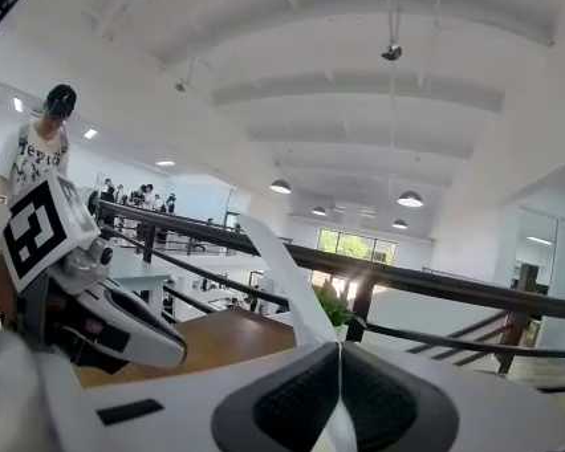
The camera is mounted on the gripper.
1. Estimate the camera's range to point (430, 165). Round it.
3.6 m
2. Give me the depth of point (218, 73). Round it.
3.3 m
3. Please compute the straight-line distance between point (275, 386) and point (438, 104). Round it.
3.9 m
